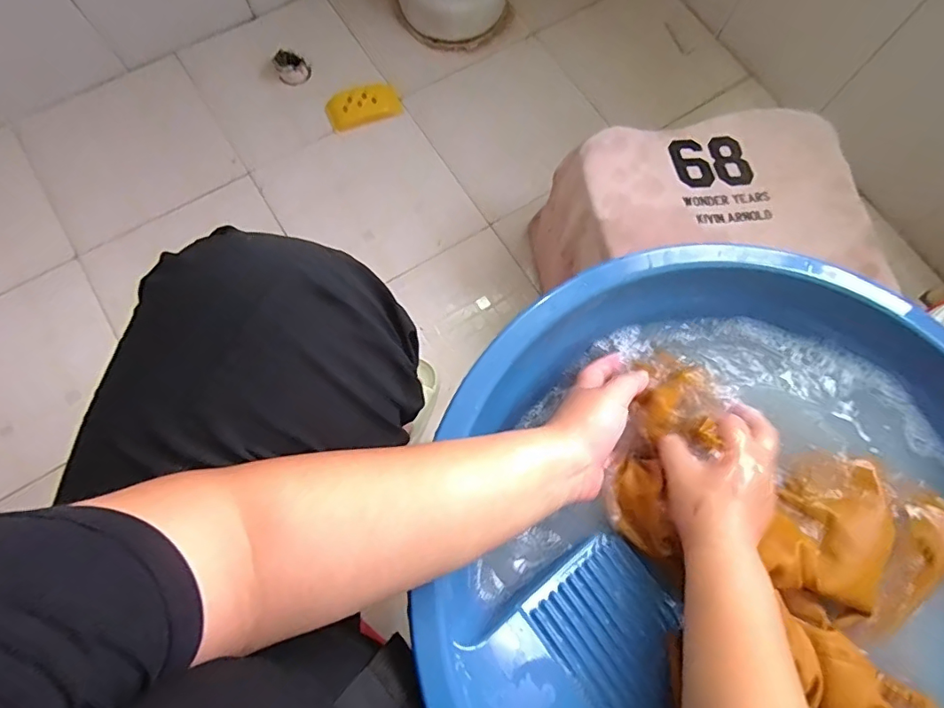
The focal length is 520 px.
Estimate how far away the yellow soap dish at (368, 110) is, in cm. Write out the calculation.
Opposite edges: (327, 116), (397, 94)
True size ≈ 13.0 cm
Apparent size = √((397 - 327)² + (116 - 94)²) = 73 px
Depth = focal length × true size / apparent size = 520 × 13.0 / 73 = 92.6 cm
